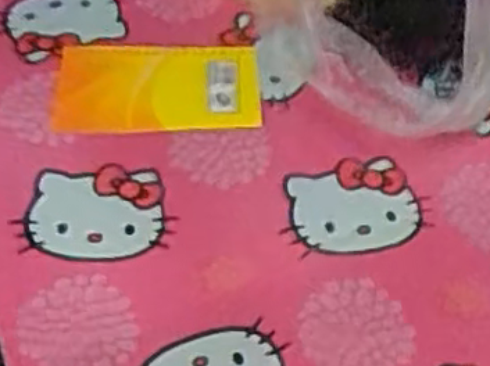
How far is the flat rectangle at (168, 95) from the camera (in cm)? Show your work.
Edge pixels: (52, 88), (260, 88)
Real size ≈ 14.0 cm
Size in pixels = 260 - 52 = 208 px
Focal length ≈ 920 px
Distance from the camera = focal length * real size / size in pixels = 920 * 14.0 / 208 = 61.9 cm
